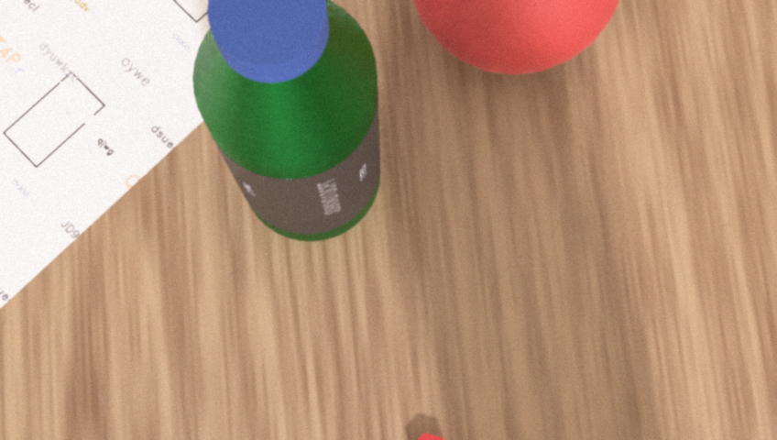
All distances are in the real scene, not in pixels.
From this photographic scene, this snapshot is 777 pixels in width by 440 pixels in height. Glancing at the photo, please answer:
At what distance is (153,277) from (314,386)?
2.97 inches

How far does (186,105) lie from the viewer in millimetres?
447

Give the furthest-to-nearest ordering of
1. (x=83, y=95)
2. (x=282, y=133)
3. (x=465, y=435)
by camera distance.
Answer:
(x=83, y=95)
(x=465, y=435)
(x=282, y=133)

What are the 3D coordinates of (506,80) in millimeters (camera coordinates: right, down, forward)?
(47, -56, 449)

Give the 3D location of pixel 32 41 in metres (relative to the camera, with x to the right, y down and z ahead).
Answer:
(-0.144, -0.072, 0.453)

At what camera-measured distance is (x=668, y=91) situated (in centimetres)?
44.8

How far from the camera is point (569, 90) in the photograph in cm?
44.8

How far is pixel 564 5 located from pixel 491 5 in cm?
2.5

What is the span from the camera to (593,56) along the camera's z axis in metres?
0.45

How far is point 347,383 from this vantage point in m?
0.42

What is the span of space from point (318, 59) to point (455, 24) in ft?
0.39

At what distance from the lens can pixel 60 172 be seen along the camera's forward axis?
441 millimetres

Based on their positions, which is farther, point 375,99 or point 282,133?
point 375,99

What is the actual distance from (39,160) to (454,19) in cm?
17.4

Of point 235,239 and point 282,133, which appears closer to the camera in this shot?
point 282,133

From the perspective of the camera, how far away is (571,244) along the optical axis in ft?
1.43

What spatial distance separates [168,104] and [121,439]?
0.432 ft

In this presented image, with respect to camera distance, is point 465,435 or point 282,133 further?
point 465,435

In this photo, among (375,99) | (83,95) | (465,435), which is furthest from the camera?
(83,95)

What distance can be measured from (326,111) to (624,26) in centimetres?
18.8

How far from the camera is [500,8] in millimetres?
387

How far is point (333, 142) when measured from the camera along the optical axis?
32.3 cm

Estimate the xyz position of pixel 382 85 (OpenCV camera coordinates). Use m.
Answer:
(-0.002, -0.054, 0.449)
